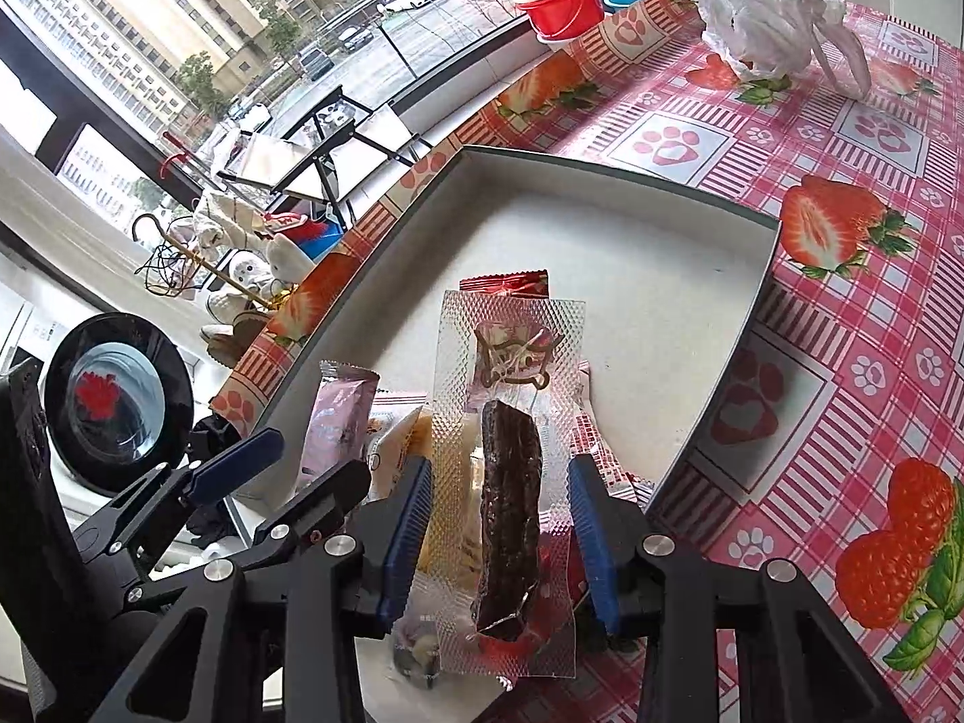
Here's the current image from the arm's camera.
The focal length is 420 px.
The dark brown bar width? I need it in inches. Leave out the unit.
0.7
